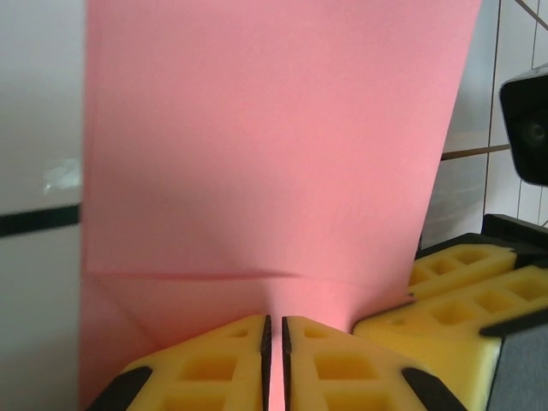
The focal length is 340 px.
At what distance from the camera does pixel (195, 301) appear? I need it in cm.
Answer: 8.3 centimeters
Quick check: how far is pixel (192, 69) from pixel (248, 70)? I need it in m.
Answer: 0.016 meters
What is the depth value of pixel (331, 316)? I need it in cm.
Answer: 11.4 centimeters
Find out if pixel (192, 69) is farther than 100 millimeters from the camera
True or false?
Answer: False
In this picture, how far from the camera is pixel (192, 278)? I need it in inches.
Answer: 3.2 inches
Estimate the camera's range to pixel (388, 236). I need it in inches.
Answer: 4.9 inches
